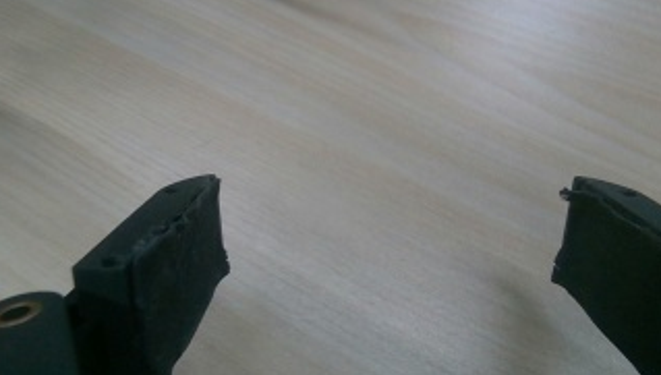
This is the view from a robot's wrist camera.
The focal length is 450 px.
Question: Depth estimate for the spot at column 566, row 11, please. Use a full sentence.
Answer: The spot at column 566, row 11 has a depth from the camera of 17.9 centimetres.

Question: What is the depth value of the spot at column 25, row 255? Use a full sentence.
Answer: By my estimate, the spot at column 25, row 255 is 12.9 centimetres from the camera.

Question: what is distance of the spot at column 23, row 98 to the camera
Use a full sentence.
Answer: By my estimate, the spot at column 23, row 98 is 15.8 centimetres from the camera.

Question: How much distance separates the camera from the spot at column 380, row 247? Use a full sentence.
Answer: The spot at column 380, row 247 has a depth from the camera of 12.9 centimetres.

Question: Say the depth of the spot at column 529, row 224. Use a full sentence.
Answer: The depth of the spot at column 529, row 224 is 13.1 centimetres.

